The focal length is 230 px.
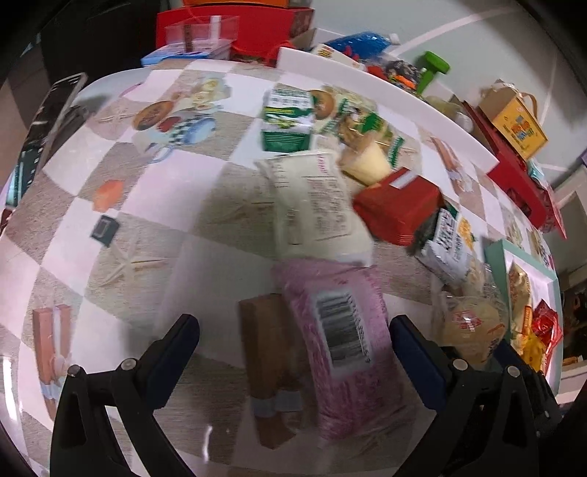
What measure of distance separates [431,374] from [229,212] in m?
0.14

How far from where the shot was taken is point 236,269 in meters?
0.13

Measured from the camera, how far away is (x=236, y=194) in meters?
0.15

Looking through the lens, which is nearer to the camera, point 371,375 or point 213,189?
point 371,375

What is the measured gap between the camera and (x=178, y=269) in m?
0.12

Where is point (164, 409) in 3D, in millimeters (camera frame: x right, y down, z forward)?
(-72, 88, 88)

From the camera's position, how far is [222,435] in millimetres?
90

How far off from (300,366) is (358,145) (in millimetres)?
164

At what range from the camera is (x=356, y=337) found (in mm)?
93

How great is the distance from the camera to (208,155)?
0.509 ft

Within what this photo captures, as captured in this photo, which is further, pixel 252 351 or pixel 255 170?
pixel 255 170

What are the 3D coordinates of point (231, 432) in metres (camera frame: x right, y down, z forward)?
(-0.034, 0.100, 0.092)

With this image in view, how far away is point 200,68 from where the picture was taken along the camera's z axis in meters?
0.19

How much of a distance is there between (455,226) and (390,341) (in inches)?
4.96

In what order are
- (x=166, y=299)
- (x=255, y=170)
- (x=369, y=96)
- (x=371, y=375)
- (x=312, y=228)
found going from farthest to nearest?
(x=369, y=96) → (x=255, y=170) → (x=312, y=228) → (x=166, y=299) → (x=371, y=375)

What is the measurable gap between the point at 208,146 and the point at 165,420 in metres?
0.20

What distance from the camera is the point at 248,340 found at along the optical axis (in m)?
0.11
